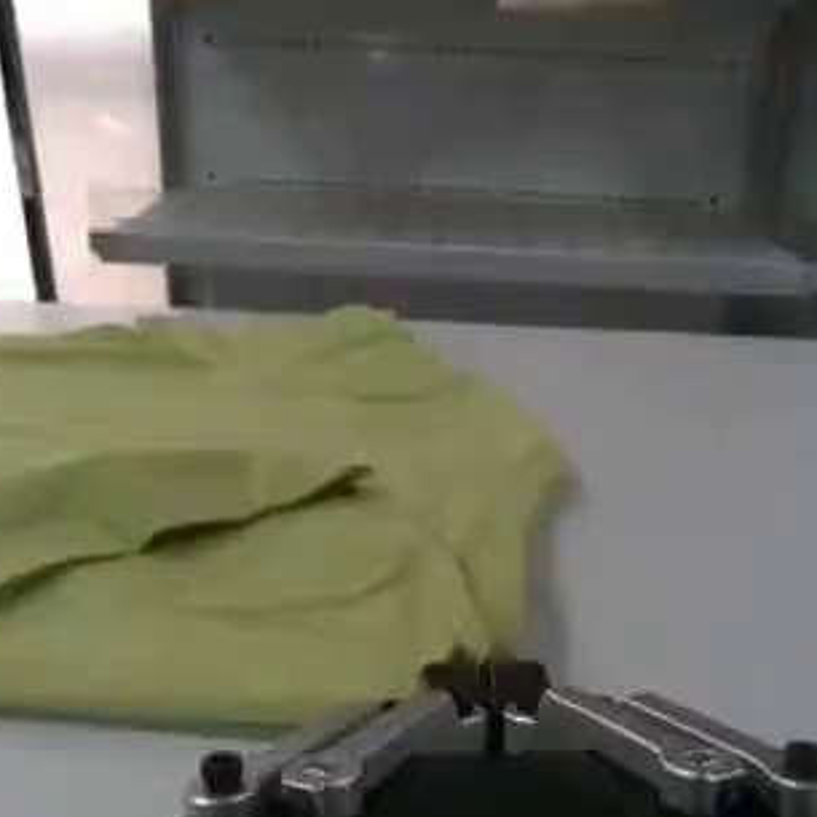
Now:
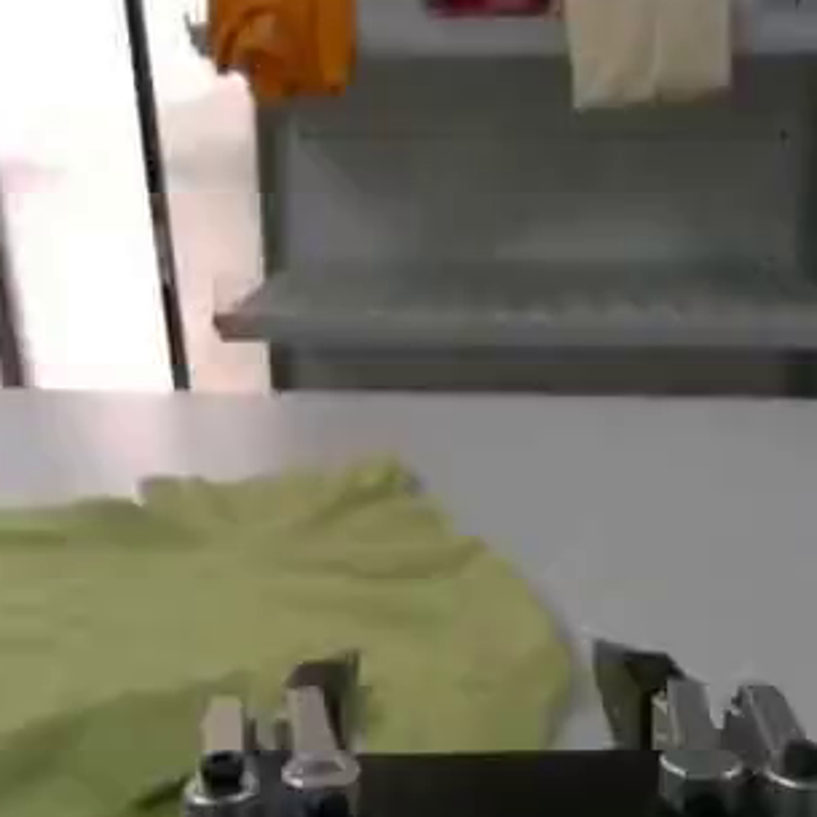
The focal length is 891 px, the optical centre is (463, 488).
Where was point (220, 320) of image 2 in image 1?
[102, 240]
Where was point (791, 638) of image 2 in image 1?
[706, 636]
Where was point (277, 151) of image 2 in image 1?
[176, 57]
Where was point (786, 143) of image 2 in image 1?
[733, 74]
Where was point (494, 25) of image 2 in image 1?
out of view
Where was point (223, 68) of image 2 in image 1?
out of view
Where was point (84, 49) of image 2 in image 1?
out of view
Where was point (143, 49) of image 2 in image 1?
out of view
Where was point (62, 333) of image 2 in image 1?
out of view
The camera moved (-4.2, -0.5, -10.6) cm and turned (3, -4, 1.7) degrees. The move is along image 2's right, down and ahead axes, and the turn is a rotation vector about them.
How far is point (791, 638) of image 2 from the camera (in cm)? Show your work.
Same point in image 1: (706, 636)
Lens distortion: small
Corrected for the turn = (706, 636) rotated by (-3, 4, -1.7) degrees = (782, 680)
Disparity in y = 680 - 638 = 42 px
Pixels from centre = 680 - 488 = 192 px
Depth = (focal length * move down - pixels from centre * move ahead) / disparity = (891 * (-0.5) - 192 * (-10.6)) / 42 = (-445.5 - (-2035.2)) / 42 = 1589.7 / 42 = 37.9 cm
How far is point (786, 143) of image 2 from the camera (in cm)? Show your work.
Same point in image 1: (733, 74)
Lens distortion: small
Corrected for the turn = (733, 74) rotated by (-3, 4, -1.7) degrees = (783, 112)
Disparity in y = 112 - 143 = -31 px
Pixels from centre = 112 - 488 = -376 px
Depth = (focal length * move down - pixels from centre * move ahead) / disparity = (891 * (-0.5) - (-376) * (-10.6)) / (-31) = (-445.5 - 3985.6) / (-31) = -4431.1 / (-31) = 142.9 cm
